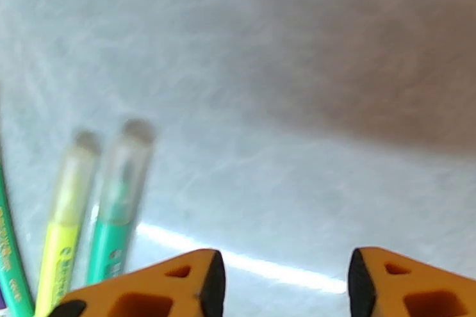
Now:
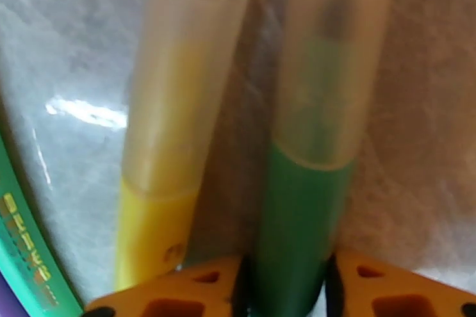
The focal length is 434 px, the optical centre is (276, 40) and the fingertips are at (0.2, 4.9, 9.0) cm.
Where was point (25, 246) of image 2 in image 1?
[2, 234]
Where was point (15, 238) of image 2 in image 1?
out of view
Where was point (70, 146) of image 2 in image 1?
[28, 195]
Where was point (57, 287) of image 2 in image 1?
[12, 258]
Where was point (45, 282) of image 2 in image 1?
[8, 255]
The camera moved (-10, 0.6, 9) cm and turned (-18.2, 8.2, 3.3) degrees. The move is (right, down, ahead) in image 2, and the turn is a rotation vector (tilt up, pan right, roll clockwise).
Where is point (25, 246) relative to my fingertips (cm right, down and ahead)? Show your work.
In image 1: (2, 234)
Lens distortion: too large to triangulate
Estimated depth ≈ 7.7 cm
Right of the camera ≈ -5.8 cm
Down from the camera ≈ 4.8 cm
Offset = (right, down, depth) - fingertips = (-5.8, 4.8, 7.7) - (0.2, 4.9, 9.0) = (-6.0, -0.1, -1.3) cm
Would the fingertips close on that exact spot? no
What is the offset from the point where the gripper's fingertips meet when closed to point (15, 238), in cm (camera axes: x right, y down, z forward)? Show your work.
In image 1: out of view, so can't triangulate
Estimated depth ≈ 7.5 cm
Right of the camera ≈ -5.9 cm
Down from the camera ≈ 4.5 cm
Offset = (right, down, depth) - fingertips = (-5.9, 4.5, 7.5) - (0.2, 4.9, 9.0) = (-6.1, -0.4, -1.5) cm
Would the fingertips close on that exact spot? no
